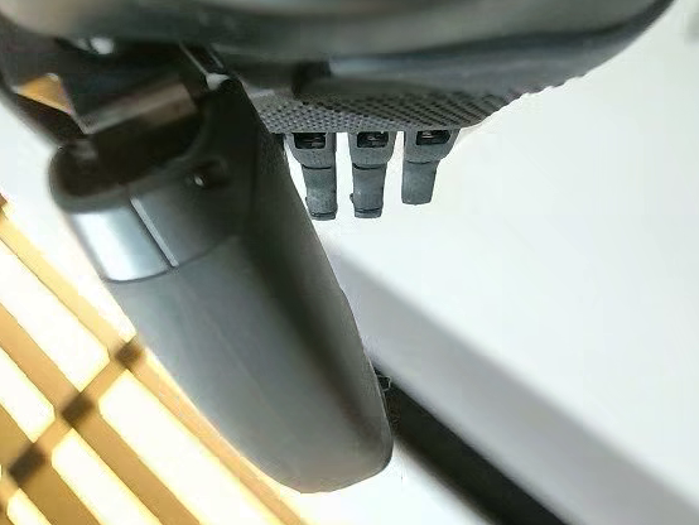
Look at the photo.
Question: Of point (367, 461) and point (620, 357), which sits deeper in the scene?
Answer: It would be point (620, 357).

Question: Please compute the straight-line distance between point (281, 352) and point (620, 357). [centimetres]
Answer: My estimate is 20.6 centimetres.

Question: Is it more than 10 centimetres from the camera to point (461, 92)?
Answer: No.

